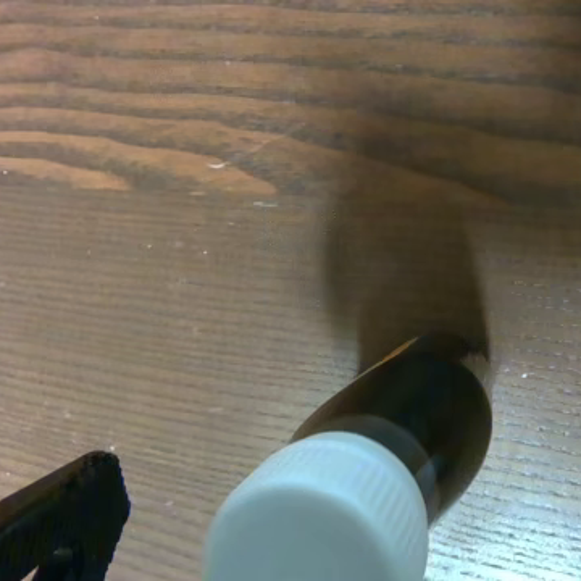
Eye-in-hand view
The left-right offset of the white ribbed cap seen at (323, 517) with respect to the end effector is 0.5 cm left.
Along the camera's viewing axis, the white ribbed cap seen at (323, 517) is 8.2 cm out.
